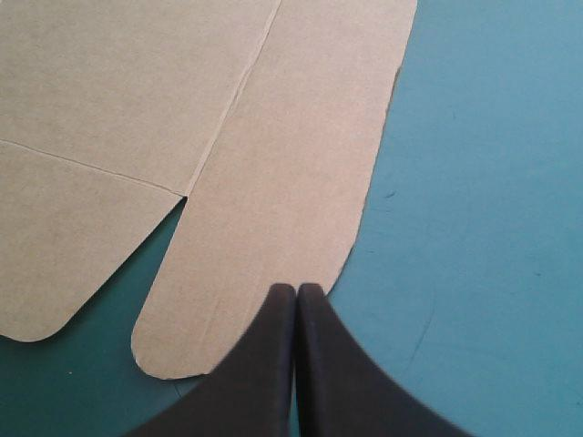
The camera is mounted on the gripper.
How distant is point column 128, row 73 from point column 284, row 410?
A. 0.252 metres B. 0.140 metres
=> A.
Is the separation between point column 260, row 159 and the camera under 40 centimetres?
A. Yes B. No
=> A.
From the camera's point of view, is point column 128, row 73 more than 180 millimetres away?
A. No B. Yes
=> B.
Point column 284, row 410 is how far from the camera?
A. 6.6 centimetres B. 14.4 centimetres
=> A.
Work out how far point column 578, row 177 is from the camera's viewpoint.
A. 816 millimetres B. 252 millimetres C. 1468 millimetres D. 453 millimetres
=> B.
